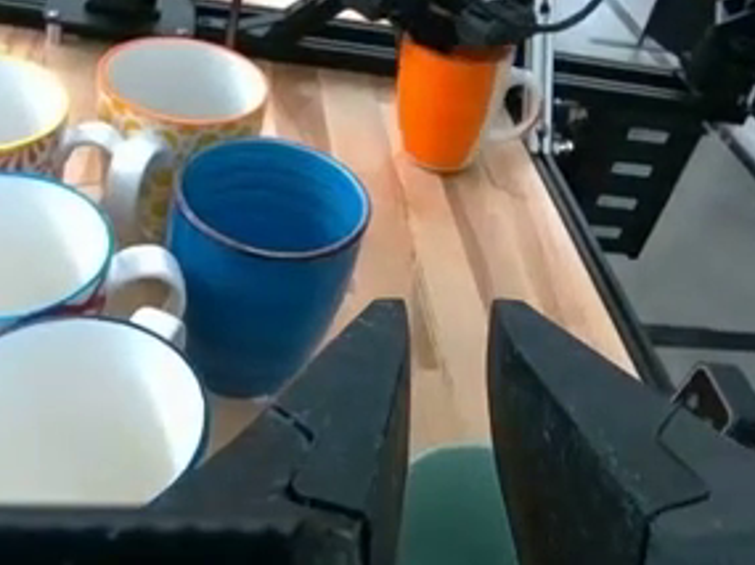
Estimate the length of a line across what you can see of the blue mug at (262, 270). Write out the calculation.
True span ≈ 8.0 cm
Opposite edges: (169, 240), (343, 296)
Apparent span = √((343 - 169)² + (296 - 240)²) = 183 px
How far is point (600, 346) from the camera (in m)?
0.577
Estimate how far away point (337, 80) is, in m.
0.800
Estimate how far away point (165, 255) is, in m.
0.345
